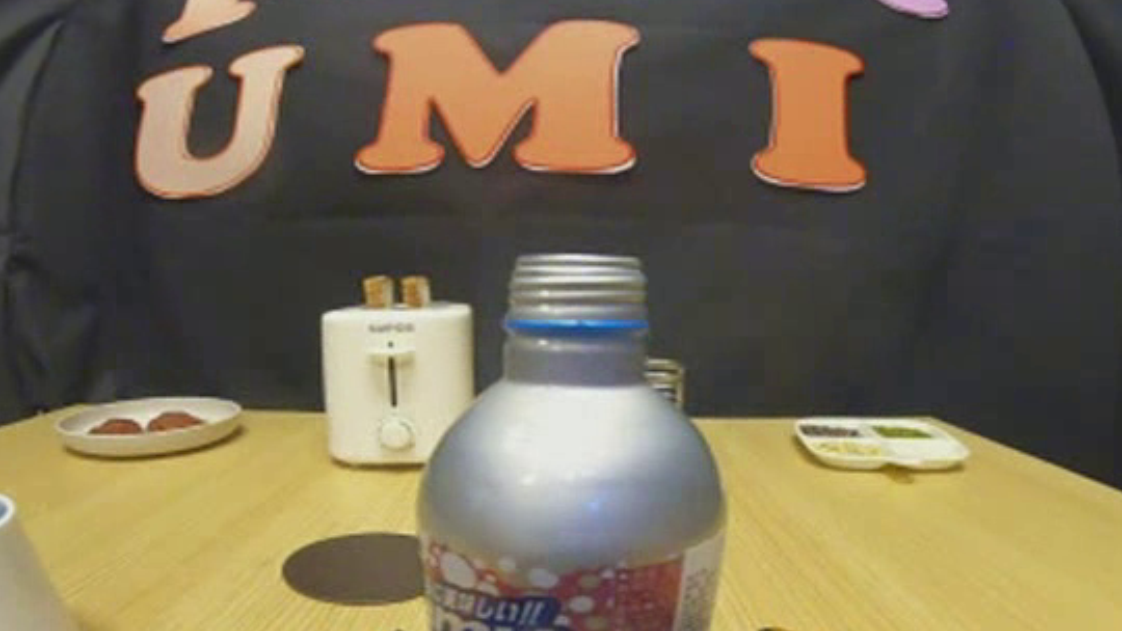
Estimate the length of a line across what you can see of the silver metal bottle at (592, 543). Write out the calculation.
Actual span ≈ 6.9 cm
Edge pixels: (420, 543), (722, 543)
Span in pixels = 722 − 420 = 302 px
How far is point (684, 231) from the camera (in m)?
0.82
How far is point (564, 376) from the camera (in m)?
0.15
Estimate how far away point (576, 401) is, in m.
0.14
